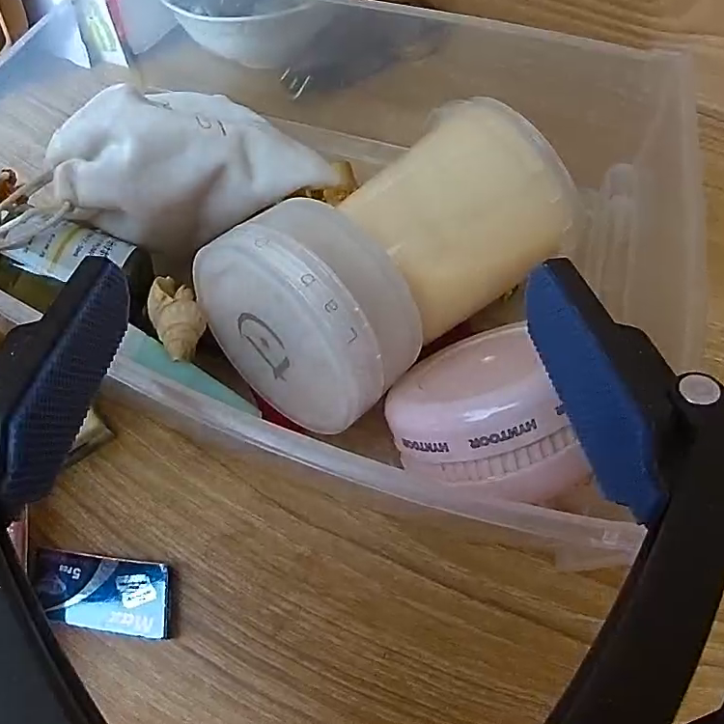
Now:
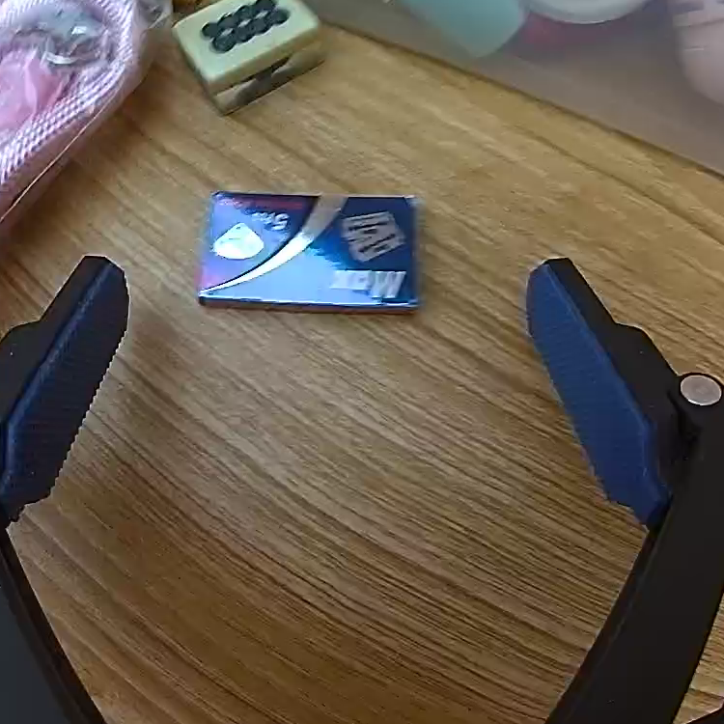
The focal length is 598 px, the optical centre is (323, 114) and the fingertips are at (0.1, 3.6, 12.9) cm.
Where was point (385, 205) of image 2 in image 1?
[143, 568]
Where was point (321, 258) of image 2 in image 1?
[102, 602]
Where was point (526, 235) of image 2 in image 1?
[262, 587]
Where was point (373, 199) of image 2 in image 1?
[135, 564]
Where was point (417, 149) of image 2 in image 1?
[182, 516]
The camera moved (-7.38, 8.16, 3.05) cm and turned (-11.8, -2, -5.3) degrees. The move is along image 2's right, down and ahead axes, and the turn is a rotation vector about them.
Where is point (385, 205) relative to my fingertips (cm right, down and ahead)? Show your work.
In image 1: (143, 568)
Lens distortion: too large to triangulate
Estimated depth ≈ 13.4 cm
Right of the camera = (x − centre x) × depth ÷ focal length = (385 − 323) × 13.4 ÷ 598 = 1.4 cm
Down from the camera = (y − centre y) × depth ÷ focal length = (205 − 114) × 13.4 ÷ 598 = 2.0 cm
From the fingertips = (right, down, depth) − fingertips = (1.4, 2.0, 13.4) − (0.1, 3.6, 12.9) = (1.3, -1.6, 0.5) cm
Between the fingers? maybe
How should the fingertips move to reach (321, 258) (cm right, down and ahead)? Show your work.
In image 1: (102, 602)
Lens distortion: too large to triangulate
Estimated depth ≈ 12.7 cm
Right of the camera = (x − centre x) × depth ÷ focal length = (321 − 323) × 12.7 ÷ 598 = 0.0 cm
Down from the camera = (y − centre y) × depth ÷ focal length = (258 − 114) × 12.7 ÷ 598 = 3.1 cm
From the fingertips = (right, down, depth) − fingertips = (0.0, 3.1, 12.7) − (0.1, 3.6, 12.9) = (-0.1, -0.5, -0.2) cm
Between the fingers? yes
